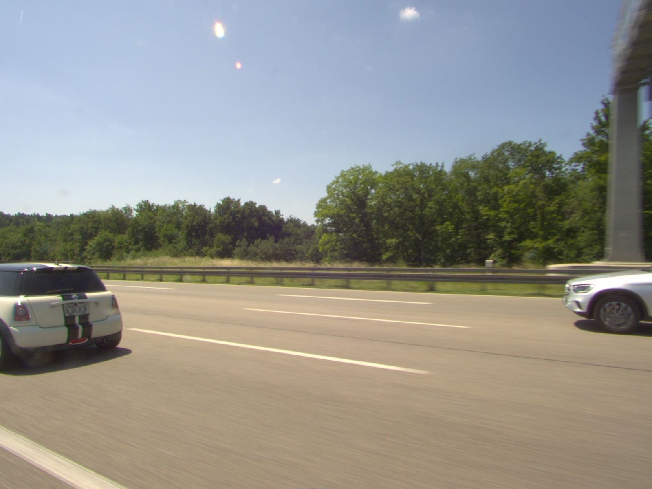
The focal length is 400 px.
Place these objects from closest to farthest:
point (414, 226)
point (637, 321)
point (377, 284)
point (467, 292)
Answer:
point (637, 321) → point (467, 292) → point (377, 284) → point (414, 226)

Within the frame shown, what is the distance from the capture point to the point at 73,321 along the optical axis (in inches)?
180

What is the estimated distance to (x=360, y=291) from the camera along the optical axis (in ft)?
57.6

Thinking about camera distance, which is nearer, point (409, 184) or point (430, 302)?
point (430, 302)

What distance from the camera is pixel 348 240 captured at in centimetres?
6241

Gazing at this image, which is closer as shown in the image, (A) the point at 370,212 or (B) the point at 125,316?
(B) the point at 125,316

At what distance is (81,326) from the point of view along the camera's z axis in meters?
4.65

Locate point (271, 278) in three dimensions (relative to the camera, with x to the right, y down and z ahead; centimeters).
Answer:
(-344, 207, 2518)

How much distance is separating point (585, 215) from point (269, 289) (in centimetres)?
4205

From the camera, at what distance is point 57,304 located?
4637mm

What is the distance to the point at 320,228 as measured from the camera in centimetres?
6726

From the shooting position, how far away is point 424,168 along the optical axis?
53.8 meters

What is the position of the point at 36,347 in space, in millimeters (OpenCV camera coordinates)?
(-3409, 1166, 4573)

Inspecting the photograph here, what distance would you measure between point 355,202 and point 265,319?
181ft

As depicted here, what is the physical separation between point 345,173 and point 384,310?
177 feet

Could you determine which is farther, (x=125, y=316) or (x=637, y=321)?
(x=637, y=321)

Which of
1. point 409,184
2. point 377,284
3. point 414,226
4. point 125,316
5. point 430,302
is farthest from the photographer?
point 414,226

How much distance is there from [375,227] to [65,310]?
211 feet

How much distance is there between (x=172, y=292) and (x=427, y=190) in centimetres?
4479

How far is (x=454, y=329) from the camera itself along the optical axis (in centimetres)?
832

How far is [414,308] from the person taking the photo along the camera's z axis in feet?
38.6

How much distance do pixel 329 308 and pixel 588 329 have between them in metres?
6.22

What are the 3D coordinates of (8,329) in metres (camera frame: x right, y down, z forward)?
(-4.11, 1.06, 5.01)
